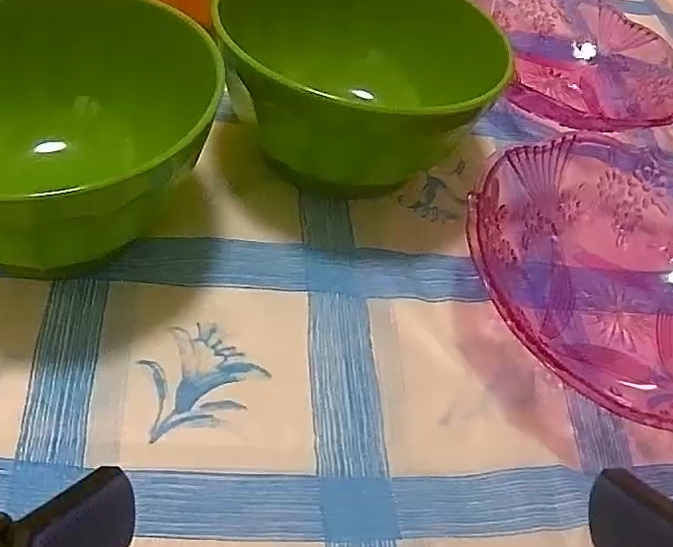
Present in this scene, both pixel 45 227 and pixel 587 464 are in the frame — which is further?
pixel 587 464

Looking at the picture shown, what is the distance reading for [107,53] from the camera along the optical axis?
335 millimetres

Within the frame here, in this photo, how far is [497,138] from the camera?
42.6 cm

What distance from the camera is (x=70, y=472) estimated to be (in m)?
0.253

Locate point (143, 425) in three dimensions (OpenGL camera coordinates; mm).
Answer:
(-74, -58, -273)

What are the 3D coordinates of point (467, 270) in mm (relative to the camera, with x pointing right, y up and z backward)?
(64, 2, -357)

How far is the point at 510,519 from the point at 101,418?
0.164 meters

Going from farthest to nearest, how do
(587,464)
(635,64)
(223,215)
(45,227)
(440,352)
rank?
(635,64) > (223,215) > (440,352) > (587,464) > (45,227)

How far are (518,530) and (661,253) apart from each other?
0.198 meters

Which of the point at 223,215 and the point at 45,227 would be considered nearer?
the point at 45,227

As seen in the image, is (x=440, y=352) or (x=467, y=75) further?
(x=467, y=75)

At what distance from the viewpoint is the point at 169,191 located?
0.942 feet

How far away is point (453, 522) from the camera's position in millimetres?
266

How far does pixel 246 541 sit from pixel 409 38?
28.5 centimetres

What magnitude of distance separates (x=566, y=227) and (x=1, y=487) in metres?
0.305

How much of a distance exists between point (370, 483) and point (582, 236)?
19.4 centimetres

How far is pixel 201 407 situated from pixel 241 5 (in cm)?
20.8

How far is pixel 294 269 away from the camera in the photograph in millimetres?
337

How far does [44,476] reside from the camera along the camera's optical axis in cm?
25.0

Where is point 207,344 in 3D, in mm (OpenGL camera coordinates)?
(-54, -29, -302)

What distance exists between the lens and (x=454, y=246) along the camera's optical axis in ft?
1.203

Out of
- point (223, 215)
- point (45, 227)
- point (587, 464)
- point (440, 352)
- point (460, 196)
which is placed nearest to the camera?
point (45, 227)

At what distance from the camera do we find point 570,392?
31.7 centimetres
